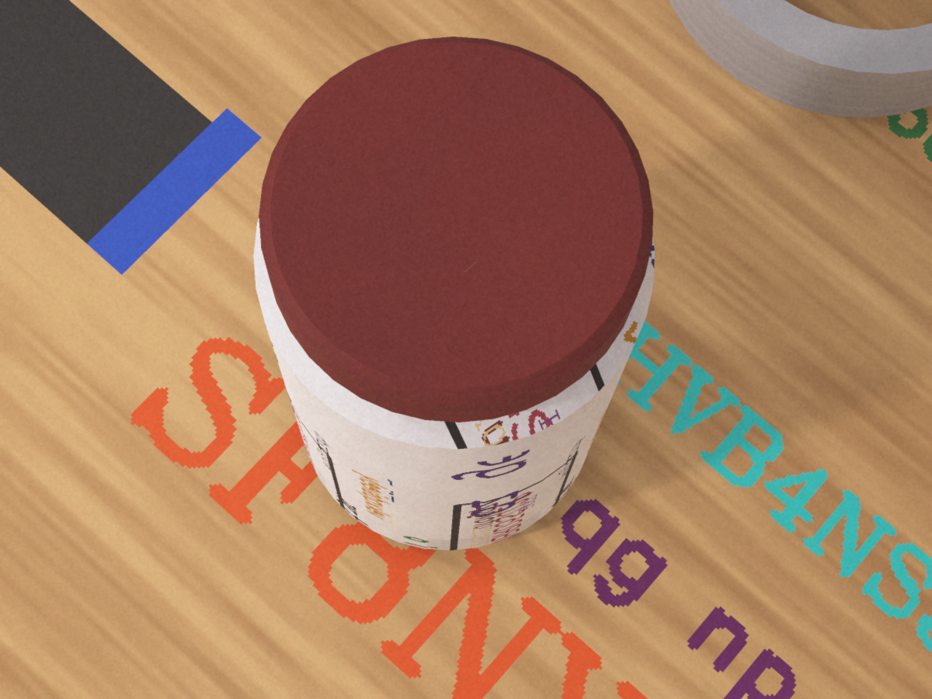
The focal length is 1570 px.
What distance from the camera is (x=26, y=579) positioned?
352 millimetres

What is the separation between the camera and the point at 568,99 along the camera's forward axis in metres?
0.253

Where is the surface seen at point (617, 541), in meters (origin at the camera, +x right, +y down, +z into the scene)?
(0.035, 0.044, 0.358)

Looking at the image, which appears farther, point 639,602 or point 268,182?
point 639,602

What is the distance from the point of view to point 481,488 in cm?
28.9

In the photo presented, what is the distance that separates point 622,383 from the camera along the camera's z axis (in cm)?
36.9

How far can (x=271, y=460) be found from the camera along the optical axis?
0.362 metres

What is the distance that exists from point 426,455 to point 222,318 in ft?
0.404

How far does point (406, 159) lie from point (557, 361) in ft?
0.134

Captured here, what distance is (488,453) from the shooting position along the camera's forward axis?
0.857 feet

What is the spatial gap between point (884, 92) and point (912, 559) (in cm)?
11.1

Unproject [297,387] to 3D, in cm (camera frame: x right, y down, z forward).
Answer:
(-2.9, 0.7, 27.0)

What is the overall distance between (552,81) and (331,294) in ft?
0.166

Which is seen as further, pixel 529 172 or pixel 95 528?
pixel 95 528

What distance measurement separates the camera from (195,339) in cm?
37.0

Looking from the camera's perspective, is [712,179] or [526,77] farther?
[712,179]

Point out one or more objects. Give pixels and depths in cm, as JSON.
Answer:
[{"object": "jar", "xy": [453, 283], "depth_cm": 24.3}]

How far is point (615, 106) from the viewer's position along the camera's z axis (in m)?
0.390
